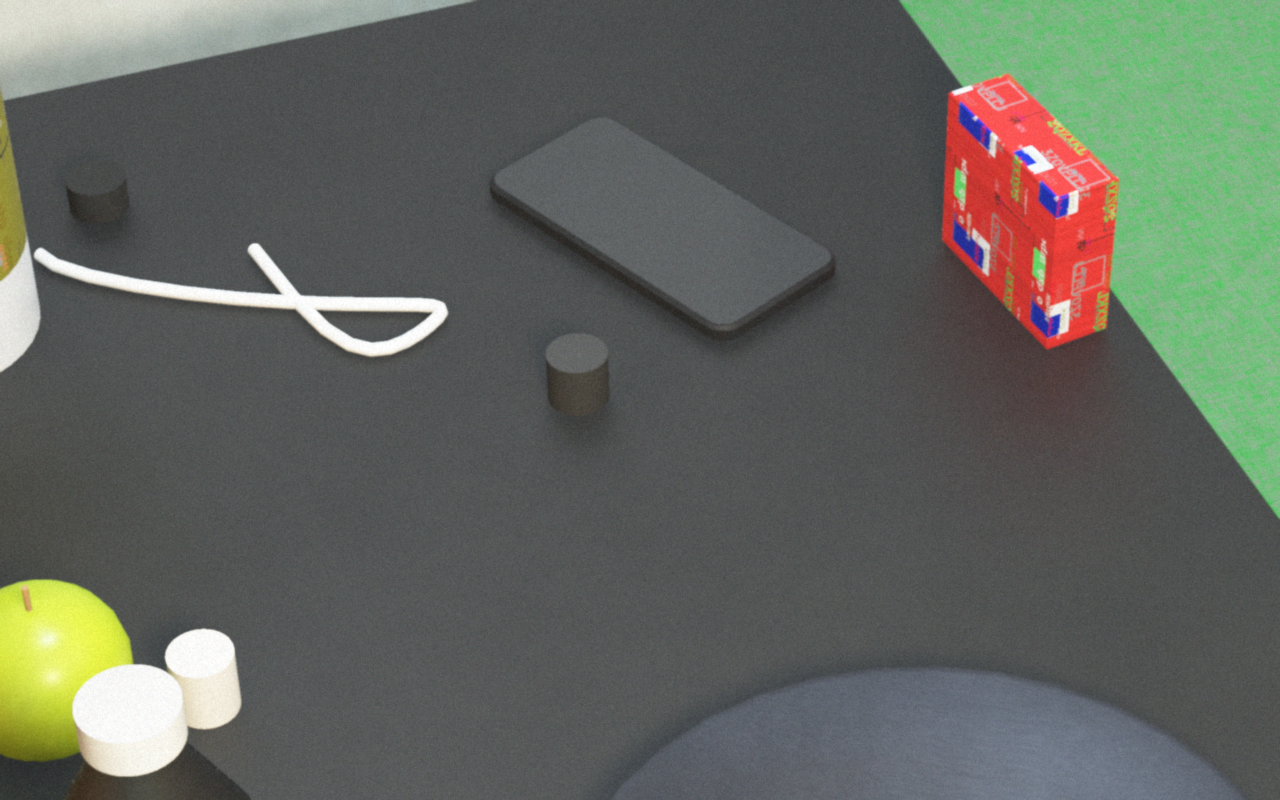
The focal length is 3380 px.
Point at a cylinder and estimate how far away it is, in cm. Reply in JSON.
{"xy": [577, 374], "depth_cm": 129.4}
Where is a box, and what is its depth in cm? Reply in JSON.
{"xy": [1029, 210], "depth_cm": 130.6}
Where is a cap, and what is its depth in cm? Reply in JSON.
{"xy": [205, 677], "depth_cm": 116.8}
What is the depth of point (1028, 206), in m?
1.305
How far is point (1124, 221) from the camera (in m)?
2.829
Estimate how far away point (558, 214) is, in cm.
139.1
